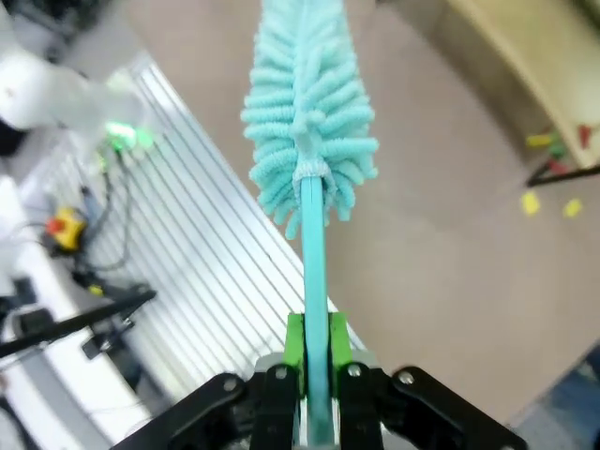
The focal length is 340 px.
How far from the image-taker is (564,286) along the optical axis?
1.470 ft

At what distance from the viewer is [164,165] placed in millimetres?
686

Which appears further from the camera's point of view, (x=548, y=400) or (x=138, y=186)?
(x=548, y=400)

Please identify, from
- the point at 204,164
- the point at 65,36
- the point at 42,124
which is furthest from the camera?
the point at 65,36

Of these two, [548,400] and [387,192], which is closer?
[387,192]

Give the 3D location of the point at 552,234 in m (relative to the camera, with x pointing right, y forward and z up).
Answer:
(0.421, 0.448, -0.003)

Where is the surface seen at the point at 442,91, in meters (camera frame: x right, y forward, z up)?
(0.226, 0.467, 0.222)

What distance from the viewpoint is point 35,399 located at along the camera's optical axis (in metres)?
0.706

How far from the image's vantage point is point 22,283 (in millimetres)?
629

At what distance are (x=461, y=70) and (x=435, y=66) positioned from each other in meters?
0.045

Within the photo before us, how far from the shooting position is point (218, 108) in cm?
52.1

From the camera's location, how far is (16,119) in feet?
1.145

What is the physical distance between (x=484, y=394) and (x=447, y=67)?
0.553 m

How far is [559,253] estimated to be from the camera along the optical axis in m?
0.448

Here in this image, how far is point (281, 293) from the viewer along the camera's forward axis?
659mm

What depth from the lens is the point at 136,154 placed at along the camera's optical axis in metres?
0.681

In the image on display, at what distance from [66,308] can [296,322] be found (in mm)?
743

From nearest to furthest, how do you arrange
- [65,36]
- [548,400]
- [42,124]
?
[42,124] < [548,400] < [65,36]

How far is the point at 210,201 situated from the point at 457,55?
1.766 ft

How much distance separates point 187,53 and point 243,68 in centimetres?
11.7

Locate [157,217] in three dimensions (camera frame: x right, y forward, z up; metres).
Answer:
(-0.306, 0.695, 0.032)

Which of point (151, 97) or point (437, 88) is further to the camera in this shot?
point (151, 97)

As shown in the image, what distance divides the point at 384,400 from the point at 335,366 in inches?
0.84
